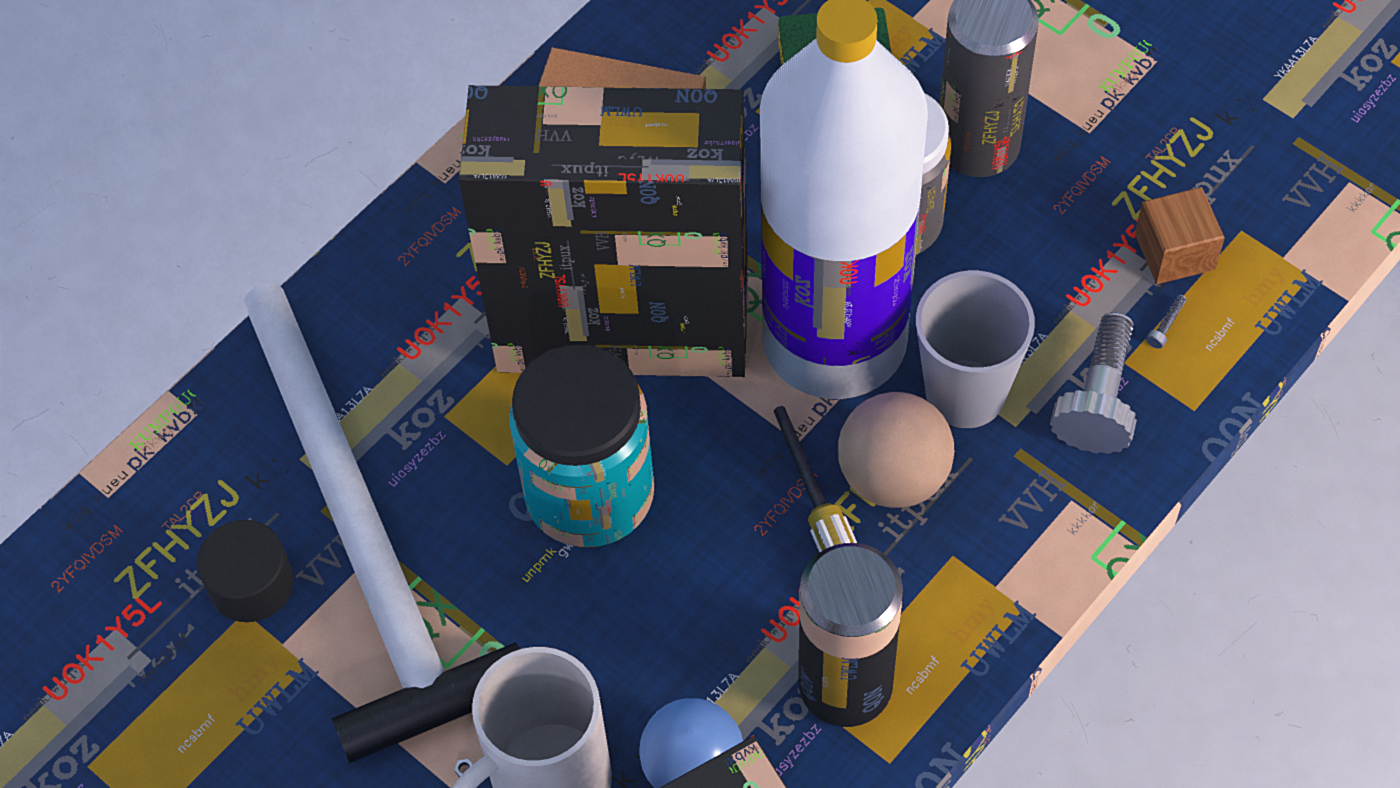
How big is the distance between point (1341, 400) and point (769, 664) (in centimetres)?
98.5

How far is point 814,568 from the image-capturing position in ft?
4.220

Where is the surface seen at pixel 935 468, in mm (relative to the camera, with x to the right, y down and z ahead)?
(133, 42, 1407)

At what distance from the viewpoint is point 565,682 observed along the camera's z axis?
4.355 feet

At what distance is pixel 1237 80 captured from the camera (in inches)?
62.67

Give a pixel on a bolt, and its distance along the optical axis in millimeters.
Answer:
(1159,334), 1489 millimeters

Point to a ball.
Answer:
[896,450]

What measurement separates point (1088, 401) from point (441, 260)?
40.9 cm

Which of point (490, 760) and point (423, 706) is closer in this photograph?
point (490, 760)

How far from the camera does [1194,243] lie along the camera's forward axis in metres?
1.489

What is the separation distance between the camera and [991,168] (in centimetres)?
154.9

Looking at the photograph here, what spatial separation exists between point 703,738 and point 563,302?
26.9cm

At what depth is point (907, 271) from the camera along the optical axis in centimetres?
140.3

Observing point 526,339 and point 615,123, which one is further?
point 526,339

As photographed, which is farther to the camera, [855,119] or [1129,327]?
[1129,327]

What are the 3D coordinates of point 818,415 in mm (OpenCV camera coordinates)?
(71, 13, 1482)

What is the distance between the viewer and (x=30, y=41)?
2456 mm

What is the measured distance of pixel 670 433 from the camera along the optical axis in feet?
4.852

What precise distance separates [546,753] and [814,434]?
252 millimetres
